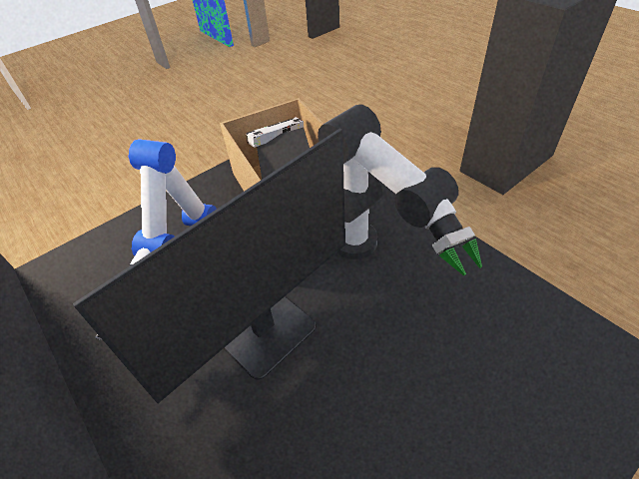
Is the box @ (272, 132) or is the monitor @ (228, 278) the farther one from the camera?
The box
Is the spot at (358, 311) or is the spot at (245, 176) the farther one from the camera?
The spot at (245, 176)
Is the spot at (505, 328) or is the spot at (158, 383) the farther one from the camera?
The spot at (505, 328)
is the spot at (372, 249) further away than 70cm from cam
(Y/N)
Y
